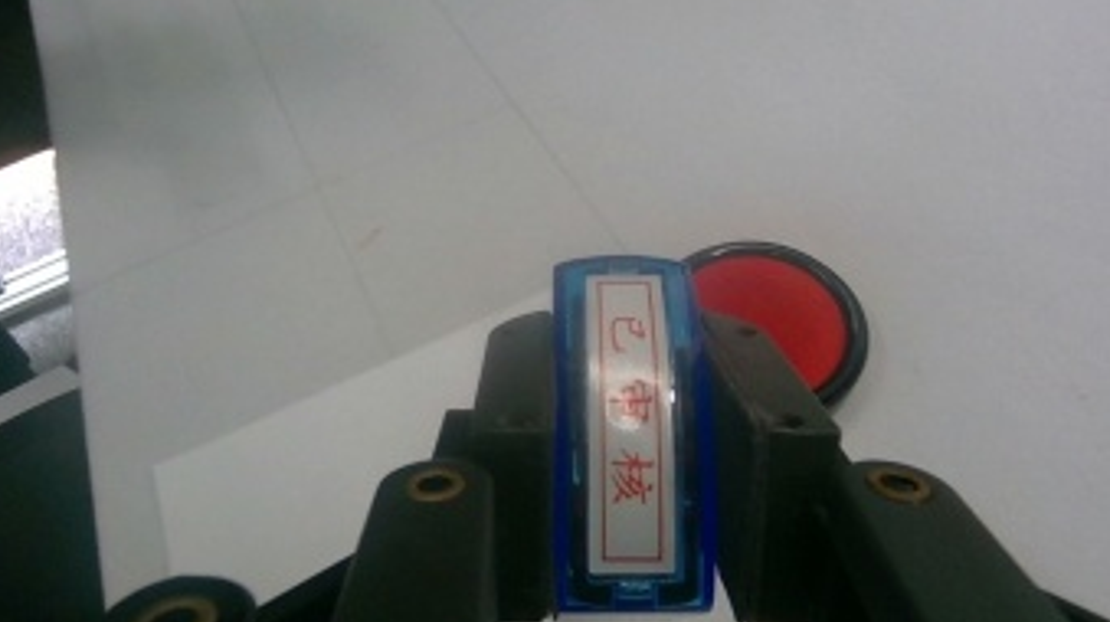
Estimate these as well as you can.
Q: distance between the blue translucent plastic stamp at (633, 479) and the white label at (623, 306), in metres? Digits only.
0.023
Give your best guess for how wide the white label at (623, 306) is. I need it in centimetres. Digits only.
1.0
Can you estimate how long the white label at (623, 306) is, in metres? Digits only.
0.040
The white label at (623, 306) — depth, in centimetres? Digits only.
9.7
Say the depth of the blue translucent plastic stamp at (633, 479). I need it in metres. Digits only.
0.088
